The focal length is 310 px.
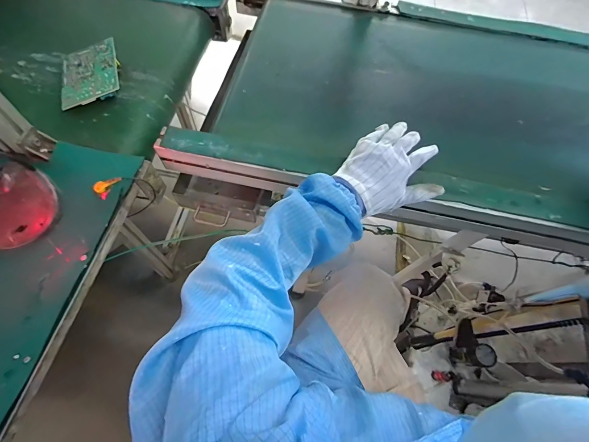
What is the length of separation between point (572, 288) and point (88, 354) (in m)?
1.47

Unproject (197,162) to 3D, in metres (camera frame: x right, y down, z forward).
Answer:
(-0.151, -0.091, 0.483)

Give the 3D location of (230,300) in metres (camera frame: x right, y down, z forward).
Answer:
(-0.062, 0.078, 0.301)

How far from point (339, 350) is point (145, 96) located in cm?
56.1

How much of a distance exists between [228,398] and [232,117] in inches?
16.31

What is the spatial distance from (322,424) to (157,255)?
85.3cm

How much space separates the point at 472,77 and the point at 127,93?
0.62 metres

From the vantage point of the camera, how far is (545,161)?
512 millimetres

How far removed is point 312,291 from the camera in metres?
1.15

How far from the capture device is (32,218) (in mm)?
414

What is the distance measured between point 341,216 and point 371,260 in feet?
3.08

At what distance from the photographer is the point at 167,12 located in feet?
2.11

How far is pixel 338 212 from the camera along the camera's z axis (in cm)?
37.9

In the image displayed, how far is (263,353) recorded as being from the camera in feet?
0.85

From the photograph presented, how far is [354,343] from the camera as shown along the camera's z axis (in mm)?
555

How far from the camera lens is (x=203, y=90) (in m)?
0.96

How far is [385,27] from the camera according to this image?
2.073 ft

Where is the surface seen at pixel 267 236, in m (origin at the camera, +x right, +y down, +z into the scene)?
(-0.028, 0.017, 0.330)

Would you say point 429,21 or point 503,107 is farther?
point 429,21

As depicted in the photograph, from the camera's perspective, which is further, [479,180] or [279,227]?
[479,180]

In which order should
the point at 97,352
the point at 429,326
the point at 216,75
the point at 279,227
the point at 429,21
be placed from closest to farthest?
the point at 279,227 < the point at 429,21 < the point at 216,75 < the point at 429,326 < the point at 97,352

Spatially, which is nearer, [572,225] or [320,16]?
[572,225]

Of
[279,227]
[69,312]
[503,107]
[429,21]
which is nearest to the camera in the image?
[279,227]
